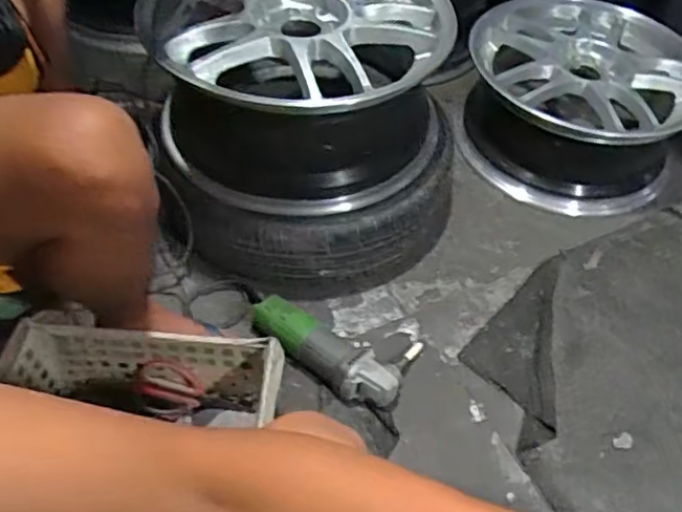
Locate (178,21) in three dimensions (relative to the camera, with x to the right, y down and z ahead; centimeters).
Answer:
(-26.1, -37.9, 103.8)

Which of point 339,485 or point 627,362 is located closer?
point 339,485

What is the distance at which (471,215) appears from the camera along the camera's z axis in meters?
1.152

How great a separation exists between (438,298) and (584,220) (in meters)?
0.344

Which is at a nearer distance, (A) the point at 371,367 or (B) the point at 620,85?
(A) the point at 371,367

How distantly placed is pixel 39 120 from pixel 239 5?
0.440 metres

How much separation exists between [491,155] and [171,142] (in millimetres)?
608

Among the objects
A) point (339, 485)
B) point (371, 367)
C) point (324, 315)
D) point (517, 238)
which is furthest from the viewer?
point (517, 238)

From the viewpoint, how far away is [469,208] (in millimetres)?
1168

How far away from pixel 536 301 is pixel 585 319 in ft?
0.264

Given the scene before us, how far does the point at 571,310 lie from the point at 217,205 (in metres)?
0.580

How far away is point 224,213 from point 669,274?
75.3cm

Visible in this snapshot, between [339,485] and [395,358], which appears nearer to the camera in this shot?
[339,485]

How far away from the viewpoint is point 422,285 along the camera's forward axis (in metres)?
1.046

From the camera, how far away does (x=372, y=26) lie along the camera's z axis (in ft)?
3.009

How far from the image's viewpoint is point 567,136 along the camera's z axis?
3.593ft

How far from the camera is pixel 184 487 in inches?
12.27

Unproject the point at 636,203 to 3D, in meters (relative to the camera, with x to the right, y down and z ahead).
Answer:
(0.561, -0.100, 1.165)

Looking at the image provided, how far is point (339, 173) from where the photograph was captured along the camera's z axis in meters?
0.919

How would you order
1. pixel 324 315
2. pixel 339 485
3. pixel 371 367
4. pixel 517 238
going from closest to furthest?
pixel 339 485 → pixel 371 367 → pixel 324 315 → pixel 517 238

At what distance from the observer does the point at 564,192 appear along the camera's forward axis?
117.1cm

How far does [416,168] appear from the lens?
0.988 m

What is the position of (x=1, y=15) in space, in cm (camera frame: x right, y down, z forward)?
(-38.5, -27.4, 74.5)
